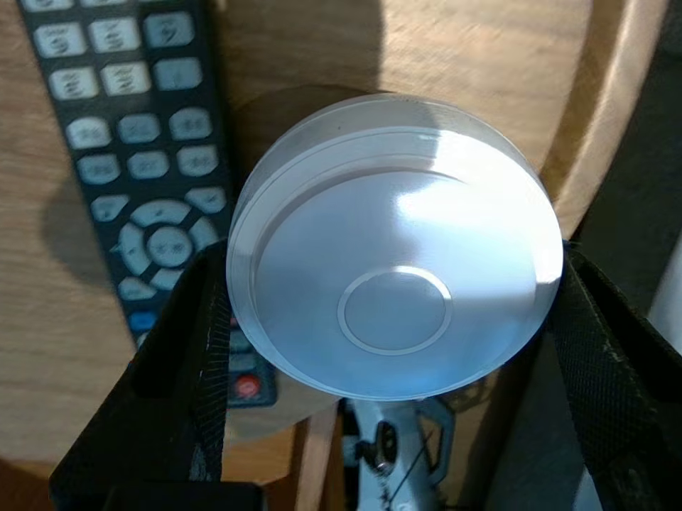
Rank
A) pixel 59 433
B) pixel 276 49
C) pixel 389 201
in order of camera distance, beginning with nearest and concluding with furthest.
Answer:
pixel 389 201 → pixel 276 49 → pixel 59 433

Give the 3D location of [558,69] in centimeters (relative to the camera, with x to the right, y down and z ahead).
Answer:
(6.7, -5.7, 14.3)

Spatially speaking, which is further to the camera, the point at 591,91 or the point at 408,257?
the point at 591,91

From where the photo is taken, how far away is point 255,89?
0.142m

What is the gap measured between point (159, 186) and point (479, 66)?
0.104 m

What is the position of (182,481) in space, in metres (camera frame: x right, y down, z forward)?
(-0.022, 0.031, 0.061)

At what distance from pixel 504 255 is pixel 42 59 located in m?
0.125

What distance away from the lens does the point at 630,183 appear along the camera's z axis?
1.839 ft

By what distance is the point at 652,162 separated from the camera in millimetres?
525

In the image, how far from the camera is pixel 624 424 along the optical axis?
0.241 ft

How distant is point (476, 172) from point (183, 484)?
0.224 ft

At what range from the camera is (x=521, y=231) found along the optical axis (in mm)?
88

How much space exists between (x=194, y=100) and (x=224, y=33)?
0.086 feet

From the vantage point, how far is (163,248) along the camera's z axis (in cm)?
14.3

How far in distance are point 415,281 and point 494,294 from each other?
0.017m

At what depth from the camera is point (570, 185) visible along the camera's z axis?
0.152 m

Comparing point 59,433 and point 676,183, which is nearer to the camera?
point 59,433

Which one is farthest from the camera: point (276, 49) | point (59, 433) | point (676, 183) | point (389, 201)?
point (676, 183)

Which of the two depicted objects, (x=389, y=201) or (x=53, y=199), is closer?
(x=389, y=201)

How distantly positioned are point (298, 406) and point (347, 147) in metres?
0.149

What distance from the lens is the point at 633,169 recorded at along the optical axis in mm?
557

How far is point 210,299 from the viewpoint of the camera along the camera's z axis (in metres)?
0.087

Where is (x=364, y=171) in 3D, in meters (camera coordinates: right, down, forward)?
(0.004, -0.015, 0.082)
